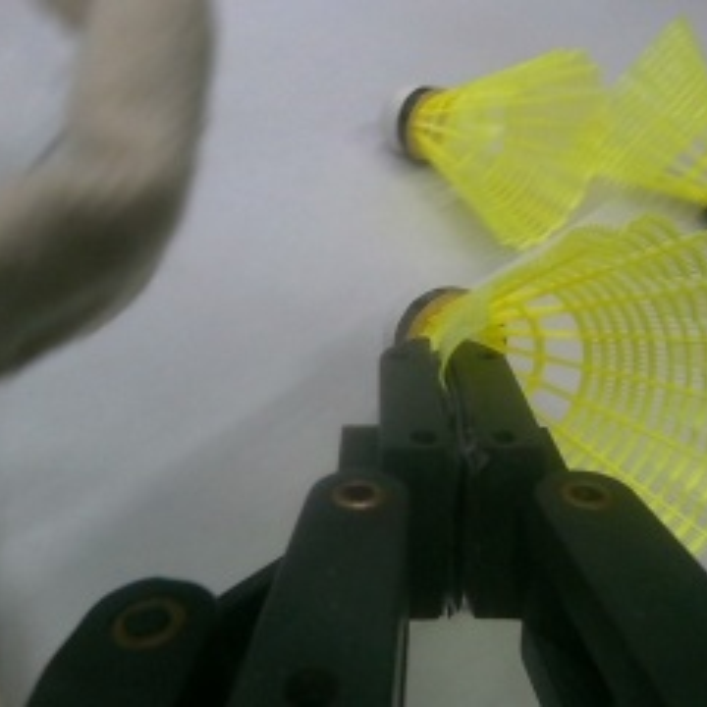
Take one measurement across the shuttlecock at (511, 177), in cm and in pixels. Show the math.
True size ≈ 5.9 cm
Edge pixels: (485, 79), (529, 244)
Apparent size = √((529 - 485)² + (244 - 79)²) = 171 px
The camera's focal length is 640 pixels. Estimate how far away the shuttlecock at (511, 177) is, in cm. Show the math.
Depth = focal length · true size / apparent size = 640 · 5.9 / 171 = 22.1 cm
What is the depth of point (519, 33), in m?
0.358
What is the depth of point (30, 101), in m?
0.258
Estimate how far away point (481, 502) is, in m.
0.080
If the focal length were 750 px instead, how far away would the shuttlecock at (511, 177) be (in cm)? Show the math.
Depth = focal length · true size / apparent size = 750 · 5.9 / 171 = 25.9 cm
